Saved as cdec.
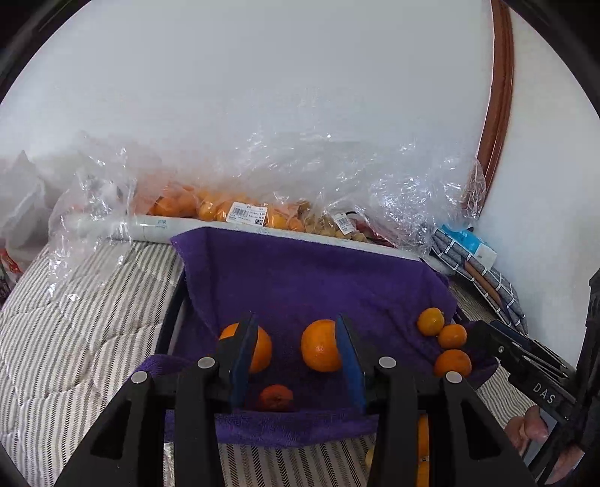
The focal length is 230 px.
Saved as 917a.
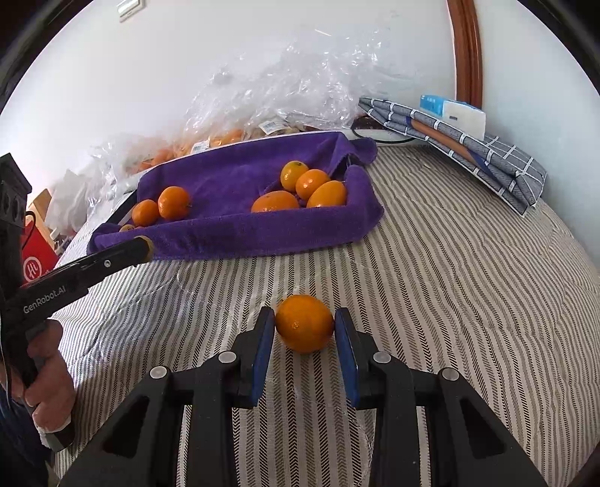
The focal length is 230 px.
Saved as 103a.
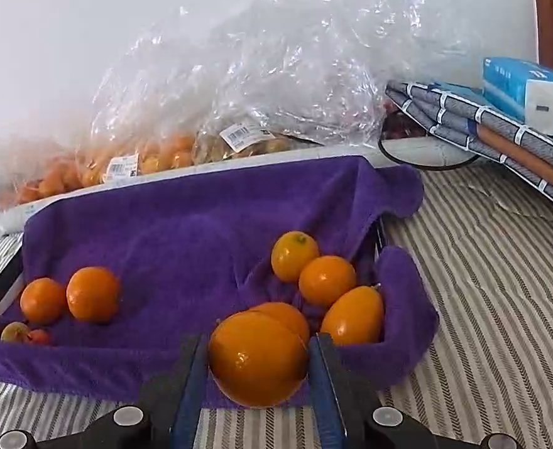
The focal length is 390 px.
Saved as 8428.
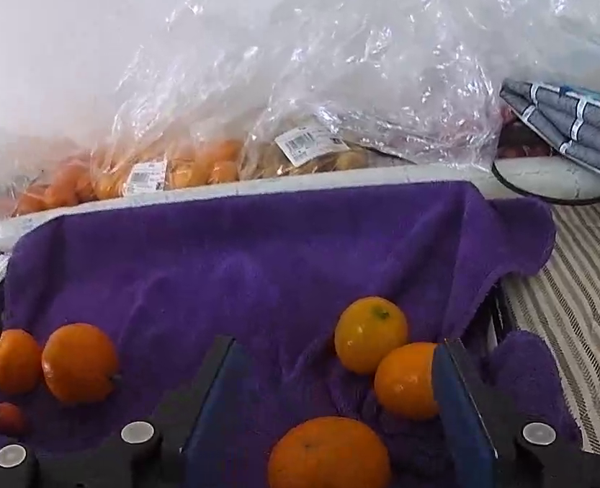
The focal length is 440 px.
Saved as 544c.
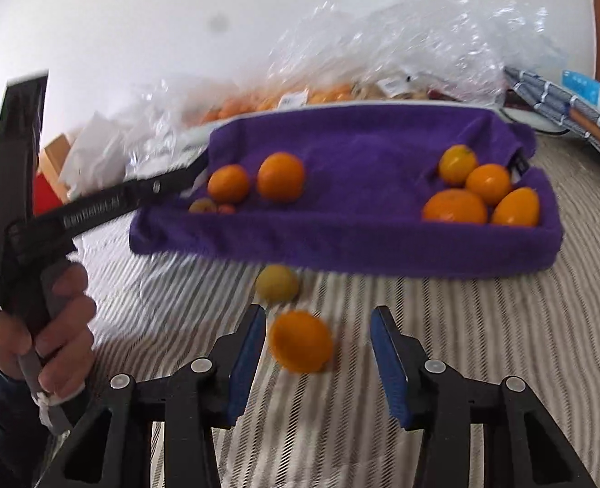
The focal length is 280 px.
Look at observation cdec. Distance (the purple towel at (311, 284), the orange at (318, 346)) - 4.5 inches
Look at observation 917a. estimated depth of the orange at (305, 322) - 4.5 inches
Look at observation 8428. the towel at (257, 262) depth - 11.1 inches
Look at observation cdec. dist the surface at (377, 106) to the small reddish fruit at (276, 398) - 20.0 inches
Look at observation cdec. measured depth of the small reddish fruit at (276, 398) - 5.1 inches
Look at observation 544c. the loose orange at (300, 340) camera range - 5.0 inches
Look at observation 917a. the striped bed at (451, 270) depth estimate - 6.1 inches
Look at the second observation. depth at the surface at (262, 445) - 3.6 inches
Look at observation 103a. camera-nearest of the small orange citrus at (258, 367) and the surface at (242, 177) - the small orange citrus at (258, 367)
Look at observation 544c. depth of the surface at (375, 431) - 4.1 inches
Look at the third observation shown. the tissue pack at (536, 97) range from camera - 12.0 inches
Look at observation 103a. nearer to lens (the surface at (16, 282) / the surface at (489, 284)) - the surface at (489, 284)
